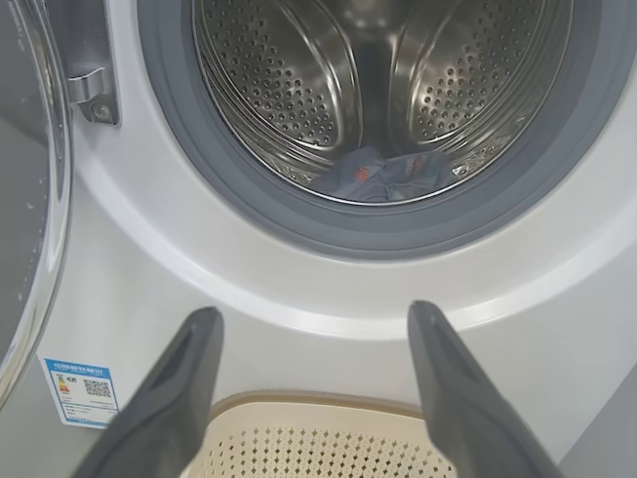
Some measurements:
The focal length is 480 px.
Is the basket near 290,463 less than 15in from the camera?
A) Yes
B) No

B

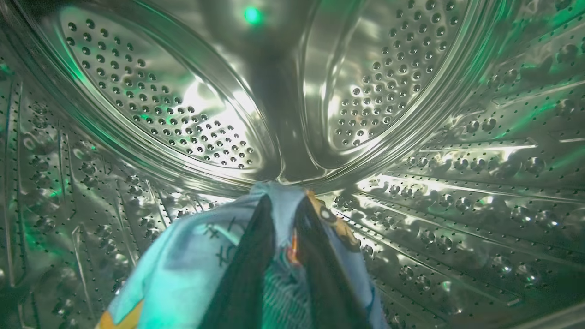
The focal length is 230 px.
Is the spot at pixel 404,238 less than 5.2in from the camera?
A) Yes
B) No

B

